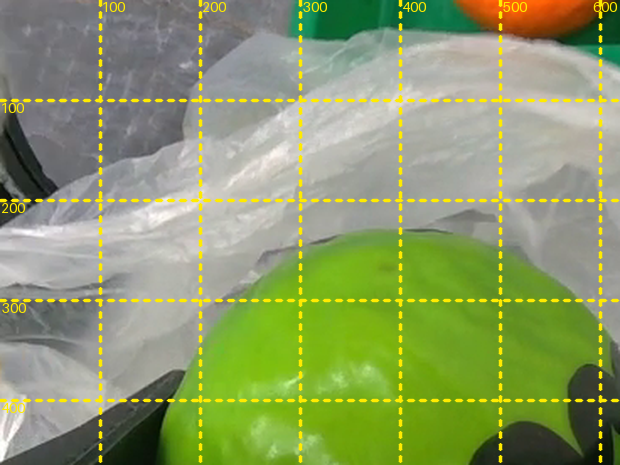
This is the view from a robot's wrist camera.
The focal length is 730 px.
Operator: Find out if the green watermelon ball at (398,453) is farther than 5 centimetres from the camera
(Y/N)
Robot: Y.
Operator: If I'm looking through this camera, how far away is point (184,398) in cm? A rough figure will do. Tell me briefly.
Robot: The camera's distance to point (184,398) comes out to 11 centimetres.
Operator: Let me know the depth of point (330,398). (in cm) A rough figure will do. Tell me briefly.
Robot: Measured from the camera, point (330,398) is 10 centimetres away.
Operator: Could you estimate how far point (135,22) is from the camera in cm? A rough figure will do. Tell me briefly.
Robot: Point (135,22) lies at roughly 41 centimetres from the camera.
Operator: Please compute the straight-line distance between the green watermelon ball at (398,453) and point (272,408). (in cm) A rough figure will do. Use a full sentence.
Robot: The direct distance between the green watermelon ball at (398,453) and point (272,408) works out to 2 centimetres.
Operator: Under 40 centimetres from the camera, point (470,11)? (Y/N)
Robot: Y.
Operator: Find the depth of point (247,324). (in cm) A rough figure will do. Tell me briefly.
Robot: The distance from the camera to point (247,324) is 11 centimetres.
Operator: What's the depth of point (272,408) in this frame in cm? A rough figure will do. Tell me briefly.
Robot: The depth of point (272,408) is 10 centimetres.
